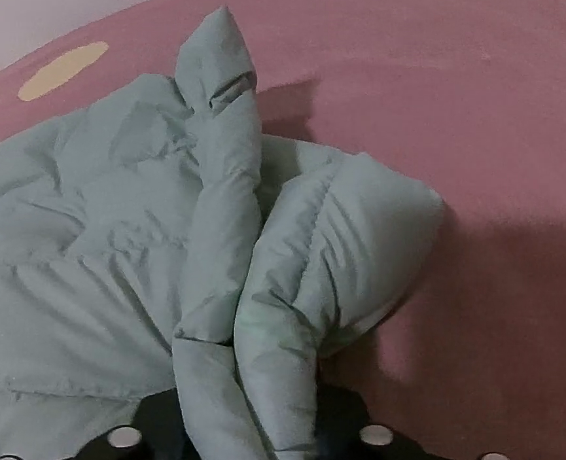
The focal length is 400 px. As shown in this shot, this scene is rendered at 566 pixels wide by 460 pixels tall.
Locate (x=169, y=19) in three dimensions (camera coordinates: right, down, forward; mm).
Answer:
(-108, -212, 349)

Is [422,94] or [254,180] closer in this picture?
[254,180]

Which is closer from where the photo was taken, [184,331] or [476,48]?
[184,331]

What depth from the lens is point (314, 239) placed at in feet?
0.36

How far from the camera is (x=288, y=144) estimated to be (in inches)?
6.25

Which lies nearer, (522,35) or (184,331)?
(184,331)

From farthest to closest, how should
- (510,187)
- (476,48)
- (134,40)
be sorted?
(134,40) > (476,48) > (510,187)

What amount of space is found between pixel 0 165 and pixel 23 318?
120mm

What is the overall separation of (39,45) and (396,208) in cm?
58.5

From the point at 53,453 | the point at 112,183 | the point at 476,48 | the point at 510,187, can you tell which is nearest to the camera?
the point at 53,453

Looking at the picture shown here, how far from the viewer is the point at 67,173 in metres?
0.18

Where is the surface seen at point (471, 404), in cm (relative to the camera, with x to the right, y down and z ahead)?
(5.4, 4.7, 9.5)

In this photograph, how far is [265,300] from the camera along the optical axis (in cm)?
10.2

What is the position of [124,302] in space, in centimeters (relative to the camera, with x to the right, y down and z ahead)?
(-5.4, 2.4, 12.7)

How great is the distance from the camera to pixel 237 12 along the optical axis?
32.1cm

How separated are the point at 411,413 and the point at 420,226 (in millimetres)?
55

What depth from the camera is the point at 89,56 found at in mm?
336

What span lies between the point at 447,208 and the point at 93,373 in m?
0.14

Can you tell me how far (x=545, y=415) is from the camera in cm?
8.8

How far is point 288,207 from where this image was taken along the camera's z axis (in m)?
0.12

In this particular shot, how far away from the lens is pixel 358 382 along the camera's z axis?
10.7 cm

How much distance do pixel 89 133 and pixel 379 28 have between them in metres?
0.20

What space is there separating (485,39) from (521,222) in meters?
0.17
